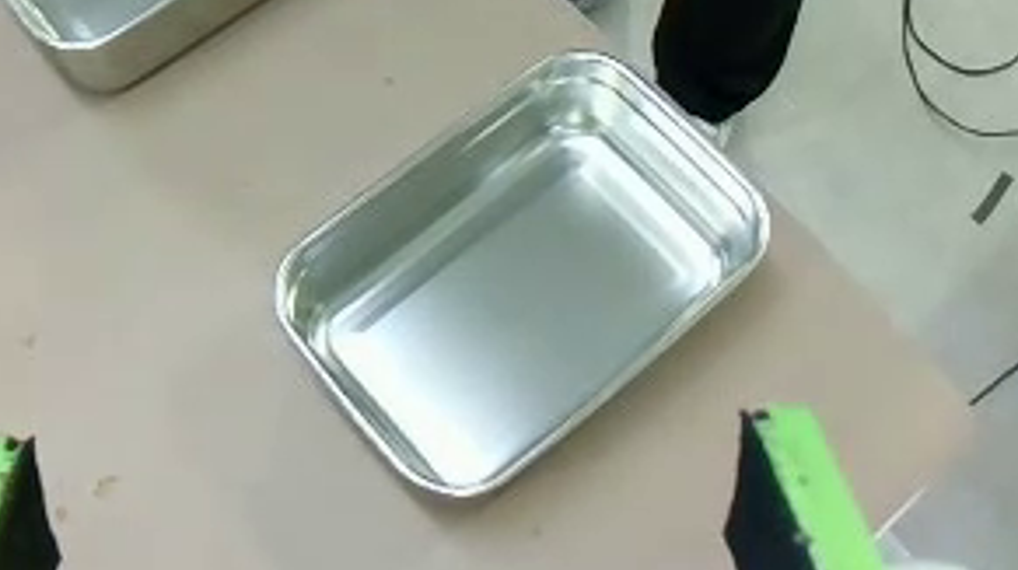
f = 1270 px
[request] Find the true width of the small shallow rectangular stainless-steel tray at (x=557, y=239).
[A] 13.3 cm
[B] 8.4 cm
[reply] [A] 13.3 cm
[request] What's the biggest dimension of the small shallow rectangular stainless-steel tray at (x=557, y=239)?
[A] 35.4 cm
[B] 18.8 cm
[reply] [B] 18.8 cm
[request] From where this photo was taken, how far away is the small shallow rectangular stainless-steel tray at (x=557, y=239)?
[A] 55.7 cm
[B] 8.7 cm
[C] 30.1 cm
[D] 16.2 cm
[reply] [A] 55.7 cm
